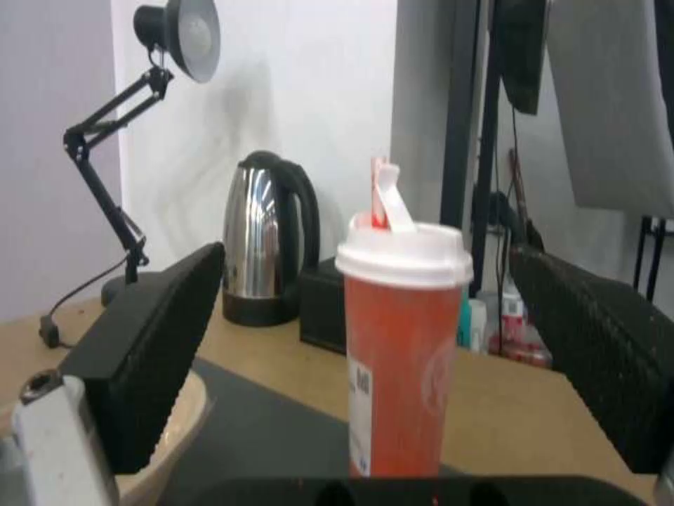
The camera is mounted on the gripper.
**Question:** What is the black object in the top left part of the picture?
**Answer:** It is a desk lamp with a jointed arm.

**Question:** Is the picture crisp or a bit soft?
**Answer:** A bit soft and slightly blurry

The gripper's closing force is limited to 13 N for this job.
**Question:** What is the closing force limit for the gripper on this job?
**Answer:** The closing force limit is 13 N.

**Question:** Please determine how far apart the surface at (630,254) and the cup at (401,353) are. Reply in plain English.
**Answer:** As the crow flies, the surface at (630,254) to the cup at (401,353) is 103.2 inches.

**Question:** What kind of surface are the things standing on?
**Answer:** A light wooden tabletop with a dark mat

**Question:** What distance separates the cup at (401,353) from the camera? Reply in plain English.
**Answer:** The cup at (401,353) is at a depth of 7.3 inches.

